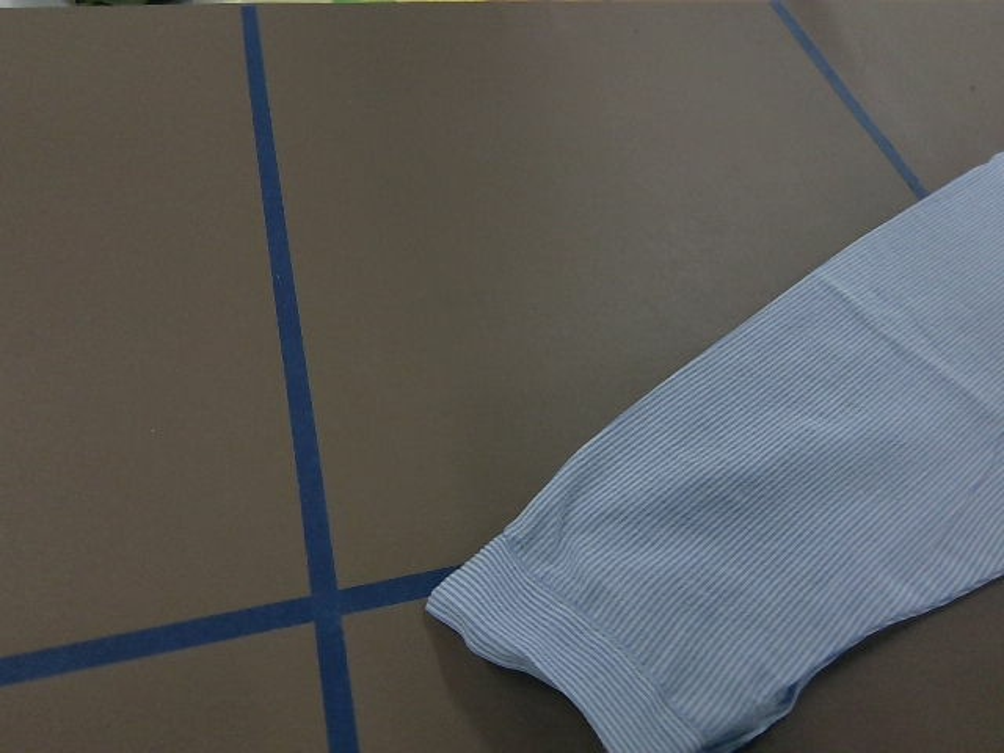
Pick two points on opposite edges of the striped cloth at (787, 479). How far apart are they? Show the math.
Physical span ~ 14.3 cm
Edge pixels: (697, 357), (892, 621)
Apparent span = sqrt((892 - 697)**2 + (621 - 357)**2) = 328 px
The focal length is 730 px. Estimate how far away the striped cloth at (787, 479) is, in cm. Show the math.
Distance = focal length * physical span / apparent span = 730 * 14.3 / 328 = 31.8 cm
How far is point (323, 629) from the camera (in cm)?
27.1
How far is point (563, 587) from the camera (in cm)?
28.7
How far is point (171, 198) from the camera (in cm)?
37.4
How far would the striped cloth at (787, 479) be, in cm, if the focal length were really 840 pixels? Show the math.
Distance = focal length * physical span / apparent span = 840 * 14.3 / 328 = 36.6 cm
